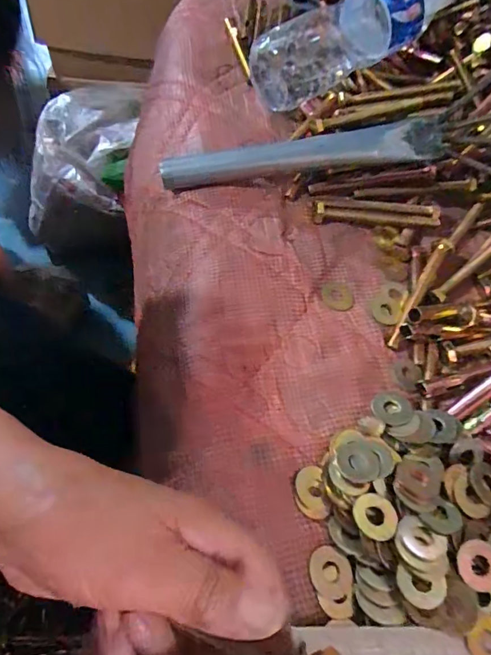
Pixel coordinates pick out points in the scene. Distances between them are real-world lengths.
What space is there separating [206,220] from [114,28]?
67.3 centimetres

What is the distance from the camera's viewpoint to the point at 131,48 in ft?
2.532

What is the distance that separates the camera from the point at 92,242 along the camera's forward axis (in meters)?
0.780

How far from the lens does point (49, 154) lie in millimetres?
726

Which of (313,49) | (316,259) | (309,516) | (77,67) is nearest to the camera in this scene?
(309,516)

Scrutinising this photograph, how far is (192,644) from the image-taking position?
0.175 metres

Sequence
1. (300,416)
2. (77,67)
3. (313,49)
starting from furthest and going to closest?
(77,67), (313,49), (300,416)

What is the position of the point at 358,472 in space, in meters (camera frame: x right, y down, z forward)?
(0.066, 0.085, 0.255)

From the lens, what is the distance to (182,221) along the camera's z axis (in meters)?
0.350

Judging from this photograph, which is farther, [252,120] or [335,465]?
[252,120]

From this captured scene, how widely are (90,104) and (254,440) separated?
764 mm

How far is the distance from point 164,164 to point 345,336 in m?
0.199

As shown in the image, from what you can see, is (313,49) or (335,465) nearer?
(335,465)

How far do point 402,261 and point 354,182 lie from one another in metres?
0.077

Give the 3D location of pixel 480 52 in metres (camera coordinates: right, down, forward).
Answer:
(0.223, -0.262, 0.420)

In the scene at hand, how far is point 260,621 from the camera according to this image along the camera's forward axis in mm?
154

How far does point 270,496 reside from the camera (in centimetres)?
24.7

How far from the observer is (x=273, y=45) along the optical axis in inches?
14.83

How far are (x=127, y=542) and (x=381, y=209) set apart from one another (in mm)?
322

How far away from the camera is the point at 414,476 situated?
26.0 centimetres

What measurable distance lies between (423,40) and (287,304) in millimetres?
344

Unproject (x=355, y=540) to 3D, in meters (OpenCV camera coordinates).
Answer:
(0.062, 0.120, 0.244)

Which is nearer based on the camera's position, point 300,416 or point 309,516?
point 309,516
